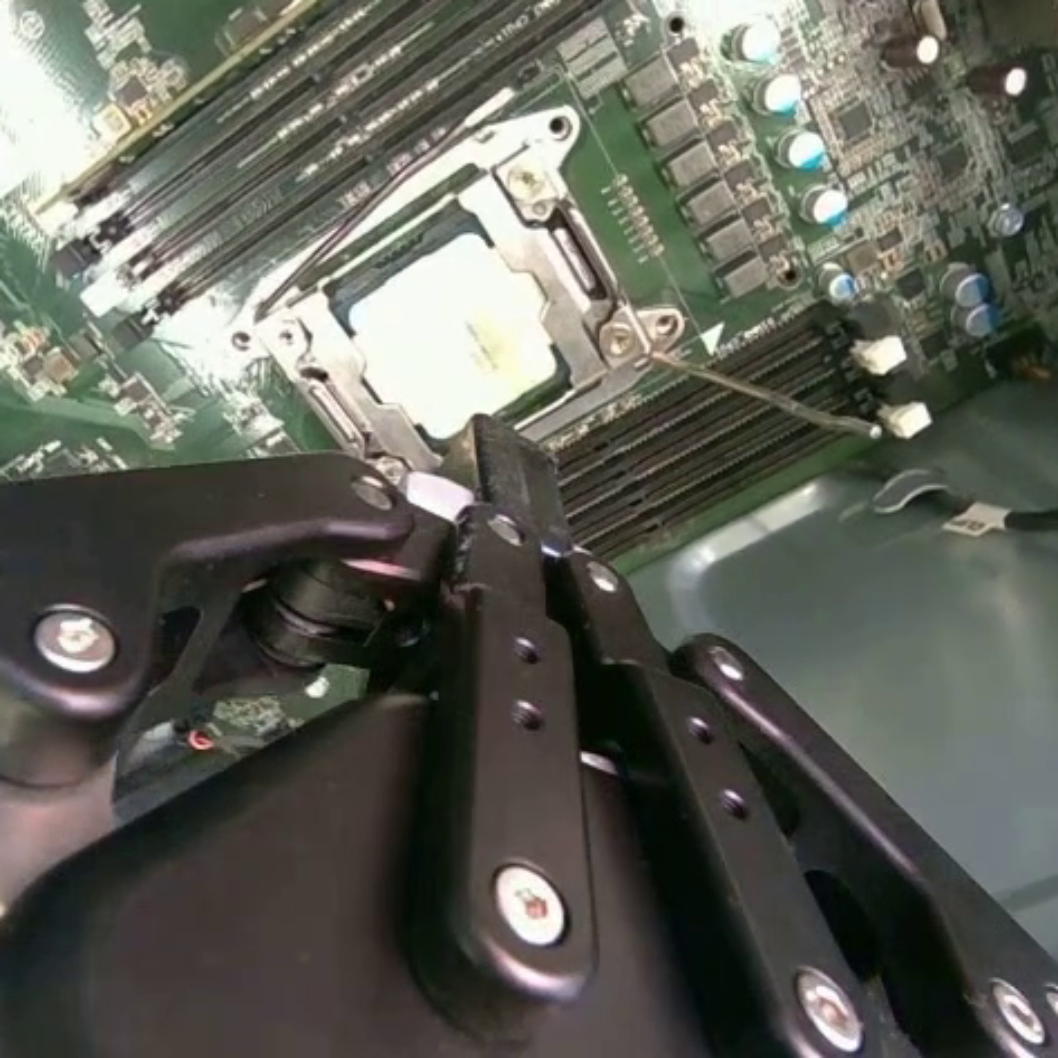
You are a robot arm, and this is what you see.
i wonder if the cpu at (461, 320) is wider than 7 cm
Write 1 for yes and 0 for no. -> 0
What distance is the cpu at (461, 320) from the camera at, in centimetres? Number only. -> 22.3
